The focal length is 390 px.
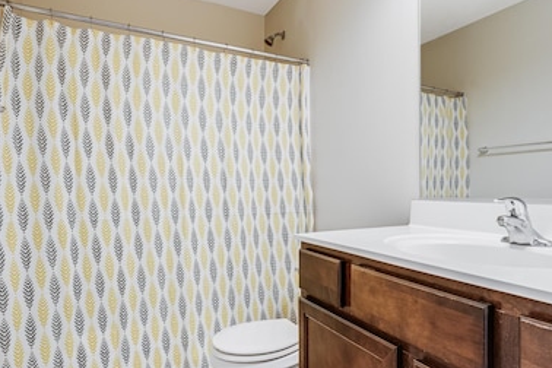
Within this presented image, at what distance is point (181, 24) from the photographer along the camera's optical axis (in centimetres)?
274

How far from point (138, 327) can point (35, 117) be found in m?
1.05

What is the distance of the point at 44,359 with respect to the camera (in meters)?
1.84

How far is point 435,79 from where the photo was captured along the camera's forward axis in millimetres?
1448

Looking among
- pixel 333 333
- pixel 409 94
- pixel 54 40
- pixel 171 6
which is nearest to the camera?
pixel 333 333

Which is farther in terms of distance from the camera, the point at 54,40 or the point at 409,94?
the point at 54,40

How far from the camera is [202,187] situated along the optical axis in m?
2.11

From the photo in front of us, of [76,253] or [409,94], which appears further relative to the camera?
[76,253]

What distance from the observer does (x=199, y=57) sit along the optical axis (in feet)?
6.94

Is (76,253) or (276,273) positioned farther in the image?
(276,273)

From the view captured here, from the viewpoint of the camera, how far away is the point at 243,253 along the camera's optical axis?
219 centimetres

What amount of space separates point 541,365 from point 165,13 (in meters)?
2.79

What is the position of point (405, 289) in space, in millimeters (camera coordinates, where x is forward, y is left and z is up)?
(842, -297, -240)

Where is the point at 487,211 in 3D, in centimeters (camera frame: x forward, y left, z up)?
(120, -71, -9)

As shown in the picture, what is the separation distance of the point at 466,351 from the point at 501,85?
37.6 inches

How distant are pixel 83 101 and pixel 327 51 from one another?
3.97 ft

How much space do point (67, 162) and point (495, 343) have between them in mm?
1850

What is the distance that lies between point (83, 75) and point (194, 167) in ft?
2.05

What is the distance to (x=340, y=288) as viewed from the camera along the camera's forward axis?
42.7 inches

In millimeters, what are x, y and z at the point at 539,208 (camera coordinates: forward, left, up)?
(1032, -780, -71)

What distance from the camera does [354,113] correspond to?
1911 mm

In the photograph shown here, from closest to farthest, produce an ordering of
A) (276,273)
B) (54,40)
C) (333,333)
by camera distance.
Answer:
1. (333,333)
2. (54,40)
3. (276,273)

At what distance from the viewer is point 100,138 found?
1.96 m
